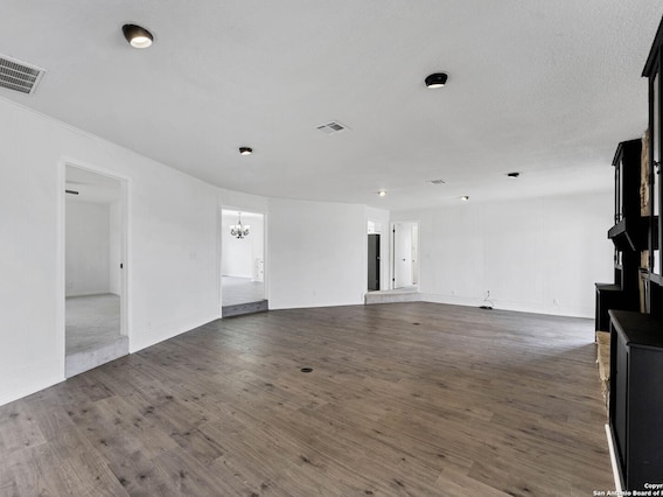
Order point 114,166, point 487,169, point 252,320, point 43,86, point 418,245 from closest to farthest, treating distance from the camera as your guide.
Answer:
point 43,86
point 114,166
point 487,169
point 252,320
point 418,245

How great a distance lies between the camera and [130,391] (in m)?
3.03

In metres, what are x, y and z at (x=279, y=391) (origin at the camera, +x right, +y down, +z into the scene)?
(-0.51, 1.40, 3.11)

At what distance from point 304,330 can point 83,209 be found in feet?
23.0

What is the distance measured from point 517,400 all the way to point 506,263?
5.61 metres

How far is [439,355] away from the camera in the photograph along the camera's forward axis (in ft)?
14.1

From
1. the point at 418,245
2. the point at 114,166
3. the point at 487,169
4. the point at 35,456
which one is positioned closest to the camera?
the point at 35,456

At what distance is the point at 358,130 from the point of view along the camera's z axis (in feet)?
10.8

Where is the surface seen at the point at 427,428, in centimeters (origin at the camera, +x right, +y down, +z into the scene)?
(74, 140, 251)

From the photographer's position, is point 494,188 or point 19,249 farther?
point 494,188

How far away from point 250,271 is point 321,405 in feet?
35.3

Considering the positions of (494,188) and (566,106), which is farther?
(494,188)

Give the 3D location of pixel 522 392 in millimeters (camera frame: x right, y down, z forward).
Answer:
(1853, 1403, 3184)

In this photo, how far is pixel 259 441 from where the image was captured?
2.29 metres

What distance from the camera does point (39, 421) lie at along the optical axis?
2455 mm

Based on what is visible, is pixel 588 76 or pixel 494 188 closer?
pixel 588 76

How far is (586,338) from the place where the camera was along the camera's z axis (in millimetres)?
5166

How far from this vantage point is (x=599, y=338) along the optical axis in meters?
3.78

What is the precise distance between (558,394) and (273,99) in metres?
3.77

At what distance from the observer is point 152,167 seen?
446cm

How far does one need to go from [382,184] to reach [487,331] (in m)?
3.17

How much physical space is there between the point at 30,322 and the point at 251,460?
2.54 metres

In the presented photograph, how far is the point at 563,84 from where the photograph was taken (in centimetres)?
244
